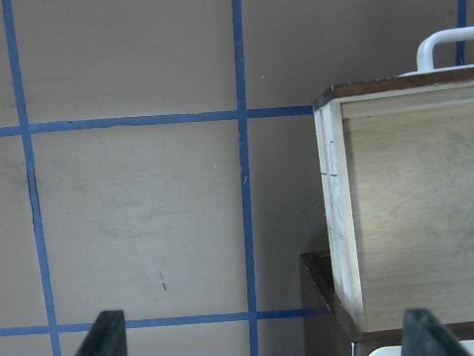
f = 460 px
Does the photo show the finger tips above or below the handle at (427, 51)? Below.
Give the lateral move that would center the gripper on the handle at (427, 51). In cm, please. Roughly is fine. 14 cm to the right.
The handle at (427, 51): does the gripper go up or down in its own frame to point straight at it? Up.
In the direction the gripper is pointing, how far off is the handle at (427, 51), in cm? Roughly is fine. Roughly 23 cm.
